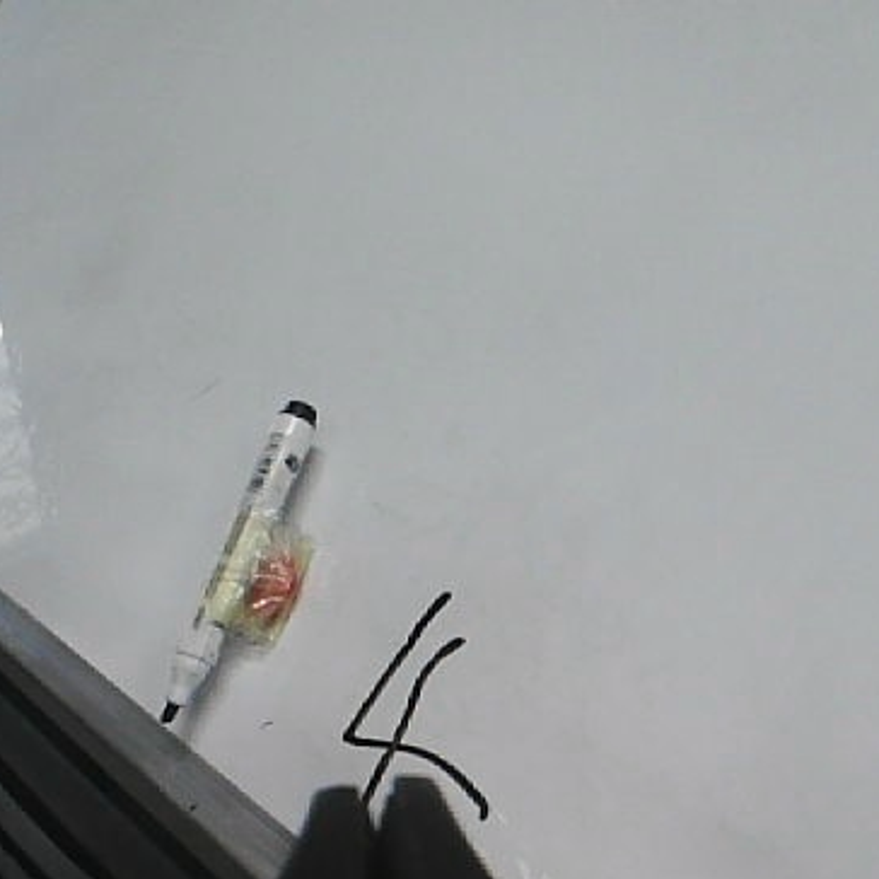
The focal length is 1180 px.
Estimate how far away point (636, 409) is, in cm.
38.9
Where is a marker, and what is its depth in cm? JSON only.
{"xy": [276, 472], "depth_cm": 44.4}
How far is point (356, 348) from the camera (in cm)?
47.9
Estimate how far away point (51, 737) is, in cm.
62.0
